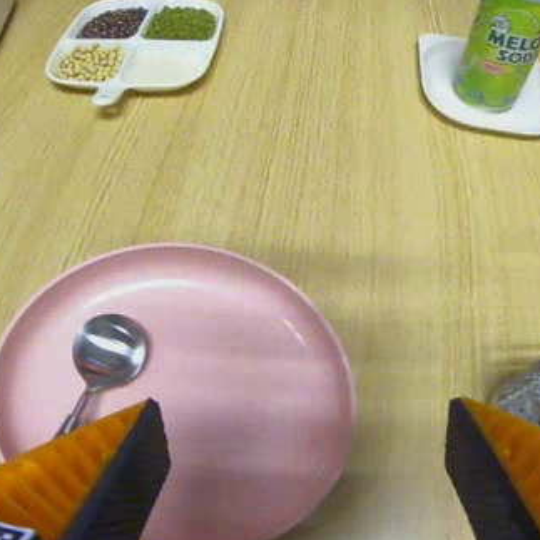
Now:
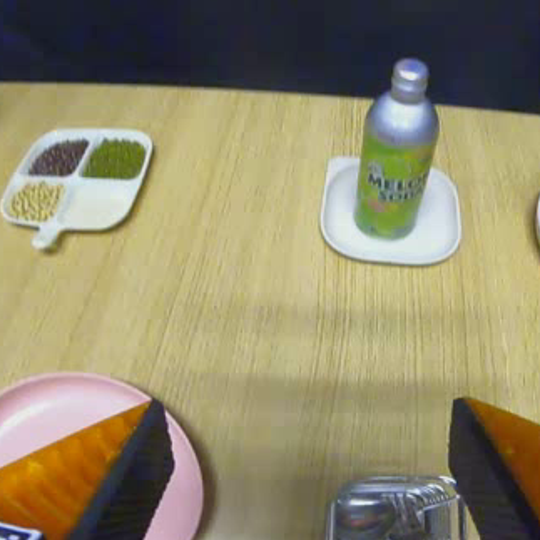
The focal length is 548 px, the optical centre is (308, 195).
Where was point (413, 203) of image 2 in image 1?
[525, 72]
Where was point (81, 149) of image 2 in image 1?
[138, 16]
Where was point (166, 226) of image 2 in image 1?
[248, 90]
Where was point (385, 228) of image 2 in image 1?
[493, 97]
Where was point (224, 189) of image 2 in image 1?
[309, 62]
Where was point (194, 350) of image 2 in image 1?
[302, 217]
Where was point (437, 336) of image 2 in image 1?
out of view
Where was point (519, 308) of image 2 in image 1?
out of view
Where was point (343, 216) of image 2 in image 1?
[443, 86]
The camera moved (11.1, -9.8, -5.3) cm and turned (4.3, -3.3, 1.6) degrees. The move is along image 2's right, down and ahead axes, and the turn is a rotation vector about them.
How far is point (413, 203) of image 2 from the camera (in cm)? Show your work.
Same point in image 1: (525, 72)
Lens distortion: too large to triangulate
Depth ≈ 46.4 cm
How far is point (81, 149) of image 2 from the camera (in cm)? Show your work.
Same point in image 1: (138, 16)
Lens distortion: too large to triangulate
Depth ≈ 56.7 cm
